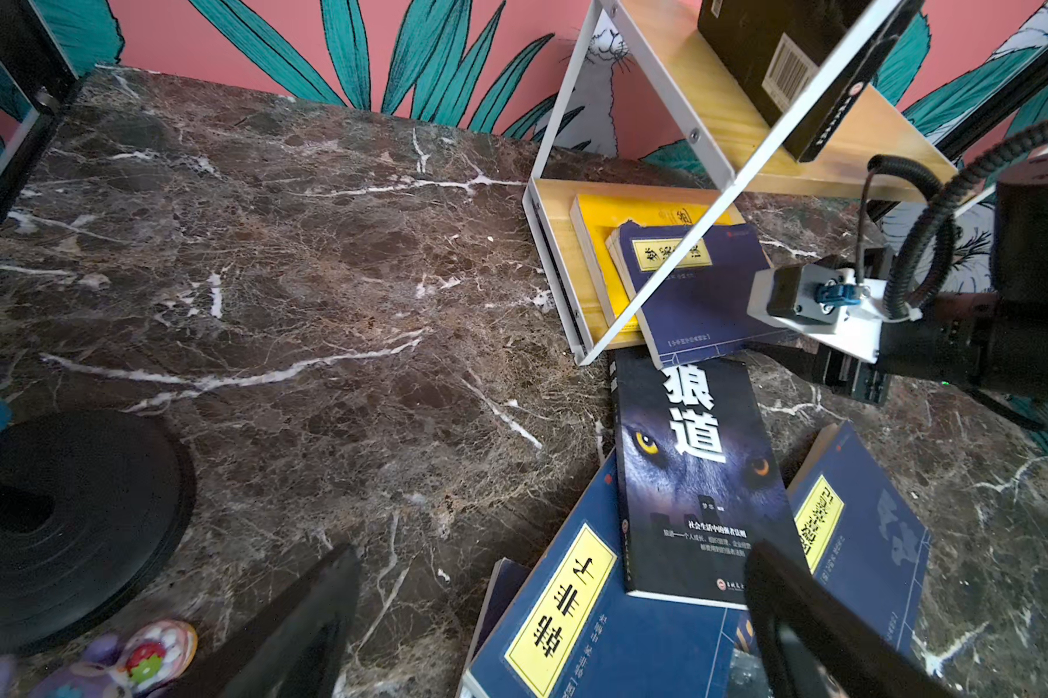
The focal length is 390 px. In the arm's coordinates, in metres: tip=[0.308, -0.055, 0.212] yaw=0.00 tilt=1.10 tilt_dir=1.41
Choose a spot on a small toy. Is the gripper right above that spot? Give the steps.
Small toy: at (139, 655)
Spot straight below the gripper: (451, 606)
Gap right in the picture ≈ -0.143 m
Gap up in the picture ≈ -0.019 m
Picture right, in the arm's axes = (cos(yaw), sin(yaw)) = (cos(0.00), sin(0.00)) = (1.000, 0.000)
Picture up, in the arm's axes = (-sin(yaw), cos(yaw)) = (0.000, 1.000)
Move = gap right × picture right + gap up × picture up = -0.143 × (1.000, 0.000) + (-0.019) × (0.000, 1.000) = (-0.143, -0.019) m
New position = tip + move = (0.308, -0.055) + (-0.143, -0.019) = (0.165, -0.074) m
Length of the move = √((-0.143)² + (-0.019)²) = 0.144 m
Lined up (within 0.02 m)? 0.144 ≥ 0.02, so no
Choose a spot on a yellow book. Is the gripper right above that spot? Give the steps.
Yellow book: at (592, 213)
Spot straight below the gripper: (451, 606)
Gap right in the picture ≈ 0.093 m
Gap up in the picture ≈ 0.310 m
Picture right, in the arm's axes = (cos(yaw), sin(yaw)) = (cos(0.00), sin(0.00)) = (1.000, 0.000)
Picture up, in the arm's axes = (-sin(yaw), cos(yaw)) = (0.000, 1.000)
Move = gap right × picture right + gap up × picture up = 0.093 × (1.000, 0.000) + 0.310 × (0.000, 1.000) = (0.093, 0.310) m
New position = tip + move = (0.308, -0.055) + (0.093, 0.310) = (0.401, 0.255) m
Length of the move = √(0.093² + 0.310²) = 0.324 m
Lined up (within 0.02 m)? 0.324 ≥ 0.02, so no
